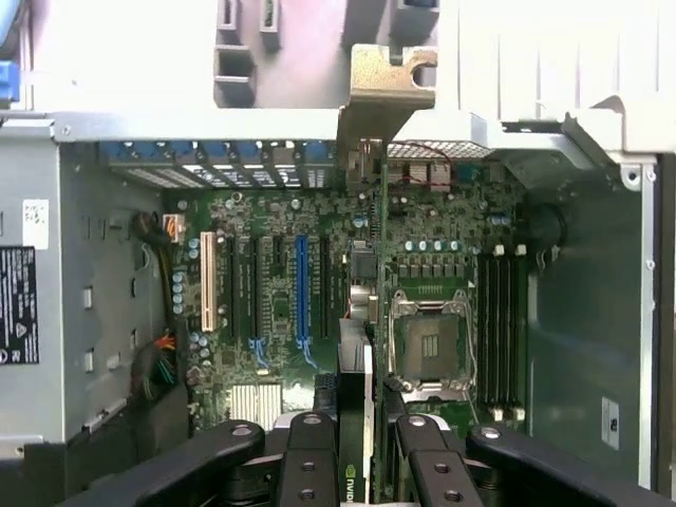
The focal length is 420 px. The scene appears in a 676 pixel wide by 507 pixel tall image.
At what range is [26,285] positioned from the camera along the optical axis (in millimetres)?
221

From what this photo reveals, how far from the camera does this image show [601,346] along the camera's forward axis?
10.98 inches

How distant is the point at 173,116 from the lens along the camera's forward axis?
219mm

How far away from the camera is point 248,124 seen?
221mm

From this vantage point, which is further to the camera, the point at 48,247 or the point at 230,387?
the point at 230,387

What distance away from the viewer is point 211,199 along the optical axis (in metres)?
0.37

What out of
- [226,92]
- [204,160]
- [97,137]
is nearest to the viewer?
[97,137]

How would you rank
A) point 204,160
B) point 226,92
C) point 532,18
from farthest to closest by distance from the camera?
point 532,18 > point 226,92 > point 204,160

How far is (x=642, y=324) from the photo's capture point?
234mm

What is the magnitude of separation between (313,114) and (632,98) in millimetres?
180

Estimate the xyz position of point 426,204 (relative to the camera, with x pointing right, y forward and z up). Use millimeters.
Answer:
(81, 376, 49)

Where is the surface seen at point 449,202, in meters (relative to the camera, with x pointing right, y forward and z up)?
(0.102, 0.377, 0.051)

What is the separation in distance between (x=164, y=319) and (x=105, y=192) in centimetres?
13.6

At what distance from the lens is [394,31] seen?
0.38 meters

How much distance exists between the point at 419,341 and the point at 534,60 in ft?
0.96

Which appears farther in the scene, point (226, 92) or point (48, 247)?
point (226, 92)

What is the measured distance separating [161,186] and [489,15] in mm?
346

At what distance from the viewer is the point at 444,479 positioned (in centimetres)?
7.9

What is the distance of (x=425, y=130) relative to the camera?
22.5cm

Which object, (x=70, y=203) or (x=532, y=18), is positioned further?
(x=532, y=18)

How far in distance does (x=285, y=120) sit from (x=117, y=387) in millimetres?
214

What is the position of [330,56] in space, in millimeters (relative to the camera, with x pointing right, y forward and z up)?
(-7, 387, 189)

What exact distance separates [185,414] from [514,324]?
300 millimetres
